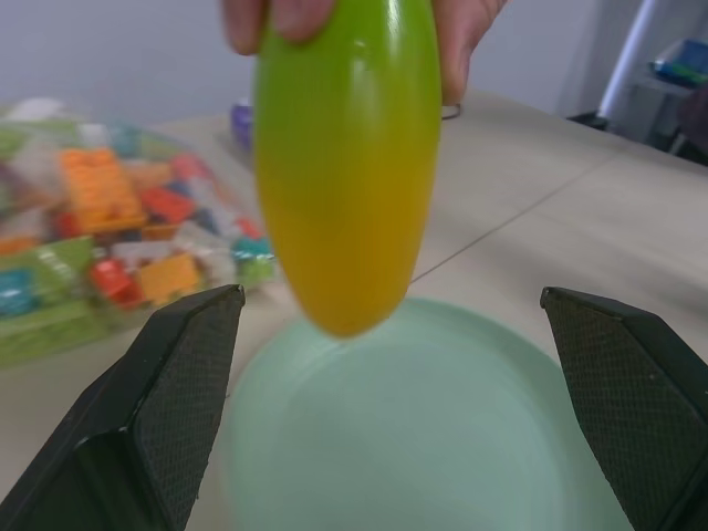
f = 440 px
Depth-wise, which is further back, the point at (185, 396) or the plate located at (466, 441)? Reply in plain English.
As for the point at (185, 396) and the plate located at (466, 441), the farther away is the plate located at (466, 441).

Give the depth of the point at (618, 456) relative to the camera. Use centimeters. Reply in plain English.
In this image, the depth of the point at (618, 456) is roughly 7.5 cm.

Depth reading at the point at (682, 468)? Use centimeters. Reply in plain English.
Measured from the camera, the point at (682, 468) is 6.0 cm away.

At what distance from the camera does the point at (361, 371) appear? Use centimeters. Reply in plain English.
Relative to the camera, the point at (361, 371) sits at a depth of 25.5 cm.

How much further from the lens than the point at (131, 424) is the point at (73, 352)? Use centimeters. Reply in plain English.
Behind the point at (131, 424), at a greater camera distance, sits the point at (73, 352), by 19.5 cm.

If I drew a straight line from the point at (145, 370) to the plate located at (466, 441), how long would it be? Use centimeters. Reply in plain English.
The point at (145, 370) and the plate located at (466, 441) sit about 20.1 cm from each other.

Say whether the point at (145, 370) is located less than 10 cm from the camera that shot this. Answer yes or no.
Yes

